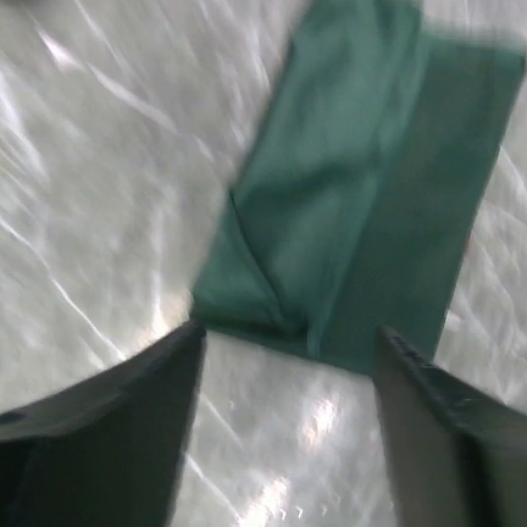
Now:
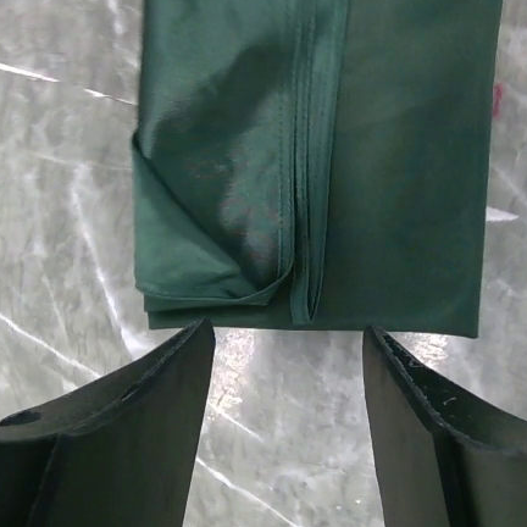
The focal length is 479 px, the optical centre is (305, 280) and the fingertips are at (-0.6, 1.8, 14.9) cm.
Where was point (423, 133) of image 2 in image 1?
[420, 249]
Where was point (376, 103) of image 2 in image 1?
[394, 221]
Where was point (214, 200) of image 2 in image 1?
[271, 250]
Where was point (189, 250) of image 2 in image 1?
[246, 278]
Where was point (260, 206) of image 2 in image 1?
[301, 264]
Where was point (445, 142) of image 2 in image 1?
[432, 259]
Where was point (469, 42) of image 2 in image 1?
[459, 202]
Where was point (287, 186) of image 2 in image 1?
[323, 255]
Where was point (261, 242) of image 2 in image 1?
[295, 288]
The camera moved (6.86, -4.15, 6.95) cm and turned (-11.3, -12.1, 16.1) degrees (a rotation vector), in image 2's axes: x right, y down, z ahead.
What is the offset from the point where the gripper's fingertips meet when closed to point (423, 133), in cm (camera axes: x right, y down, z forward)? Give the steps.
Same point in image 1: (420, 249)
Lens distortion: small
With the camera's turn undone = (420, 249) rotated by (11.3, 12.1, -16.1) degrees = (511, 96)
Disparity in x = 511 - 423 = 88 px
Pixels from centre = 511 - 305 = 206 px
Depth = (focal length * move right - pixels from centre * move ahead) / disparity = (479 * 6.86 - 206 * 6.95) / 88 = (3285.94 - 1431.7) / 88 = 1854.24 / 88 = 21.1 cm
Right of the camera = (x - centre x) * depth / focal length = (423 - 305) * 21.1 / 479 = 5.2 cm
Down from the camera = (y - centre y) * depth / focal length = (133 - 280) * 21.1 / 479 = -6.5 cm
Offset = (right, down, depth) - fingertips = (5.2, -6.5, 21.1) - (-0.6, 1.8, 14.9) = (5.8, -8.3, 6.2) cm
Would the fingertips close on that exact spot? no
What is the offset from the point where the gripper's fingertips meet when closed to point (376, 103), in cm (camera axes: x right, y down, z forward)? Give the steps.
Same point in image 1: (394, 221)
Lens distortion: small
With the camera's turn undone = (394, 221) rotated by (11.3, 12.1, -16.1) degrees = (474, 74)
Disparity in x = 474 - 376 = 98 px
Pixels from centre = 474 - 305 = 169 px
Depth = (focal length * move right - pixels from centre * move ahead) / disparity = (479 * 6.86 - 169 * 6.95) / 98 = (3285.94 - 1174.55) / 98 = 2111.39 / 98 = 21.5 cm
Right of the camera = (x - centre x) * depth / focal length = (376 - 305) * 21.5 / 479 = 3.2 cm
Down from the camera = (y - centre y) * depth / focal length = (103 - 280) * 21.5 / 479 = -7.9 cm
Offset = (right, down, depth) - fingertips = (3.2, -7.9, 21.5) - (-0.6, 1.8, 14.9) = (3.8, -9.7, 6.6) cm
Would the fingertips close on that exact spot? no
